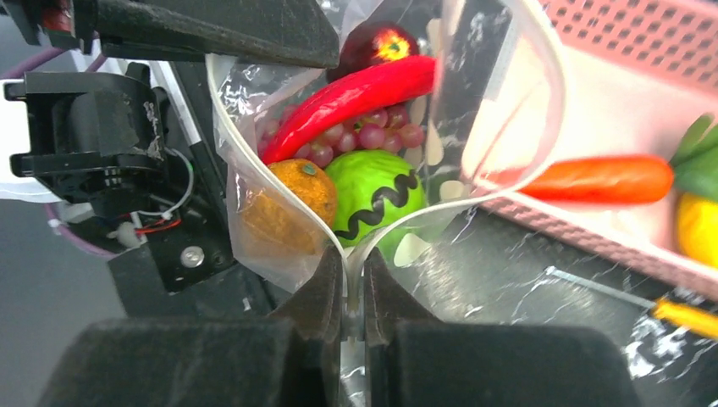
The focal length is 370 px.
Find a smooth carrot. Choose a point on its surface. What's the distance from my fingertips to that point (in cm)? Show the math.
Where the fingertips would meet: pixel (354, 254), depth ~ 14.9 cm
Smooth carrot: pixel (605, 180), depth ~ 30.9 cm
Forward = object depth - fingertip depth = 30.9 - 14.9 = 16.0 cm
Right of the fingertips ~ 21.1 cm
Down from the fingertips ~ -4.2 cm
Total distance = sqrt(forward**2 + right**2 + down**2) = sqrt(16.0**2 + 21.1**2 + (-4.2)**2) = 26.8 cm
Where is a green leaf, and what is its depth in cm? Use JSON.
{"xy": [696, 149], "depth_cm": 30.4}
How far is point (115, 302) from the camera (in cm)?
33.5
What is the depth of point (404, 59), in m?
0.21
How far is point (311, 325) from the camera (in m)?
0.07
